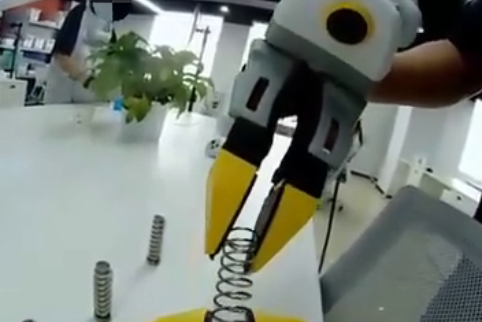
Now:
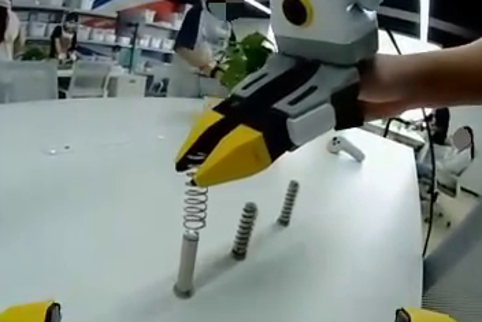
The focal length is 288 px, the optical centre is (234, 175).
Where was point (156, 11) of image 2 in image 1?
[42, 10]
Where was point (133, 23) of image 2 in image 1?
[17, 24]
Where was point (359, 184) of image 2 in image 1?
hidden
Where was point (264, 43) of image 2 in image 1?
[139, 43]
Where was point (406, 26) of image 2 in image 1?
hidden
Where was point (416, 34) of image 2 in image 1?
hidden
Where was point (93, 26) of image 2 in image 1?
out of view
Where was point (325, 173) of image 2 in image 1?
[202, 184]
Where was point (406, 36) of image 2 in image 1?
hidden
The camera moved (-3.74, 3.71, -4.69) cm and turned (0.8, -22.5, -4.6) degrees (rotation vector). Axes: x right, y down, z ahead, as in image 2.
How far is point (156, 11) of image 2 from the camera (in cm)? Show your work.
Match in image 1: (42, 10)
Lens distortion: too large to triangulate
Depth ≈ 475.2 cm
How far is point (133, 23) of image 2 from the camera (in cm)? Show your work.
Match in image 1: (17, 24)
Lens distortion: too large to triangulate
Depth ≈ 346.2 cm
